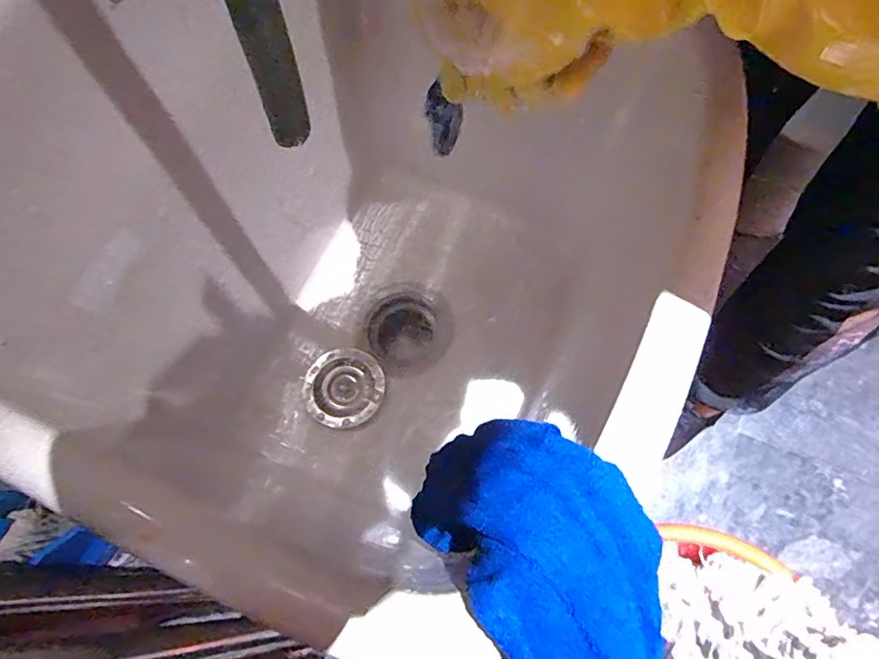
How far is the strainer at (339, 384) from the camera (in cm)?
55.0
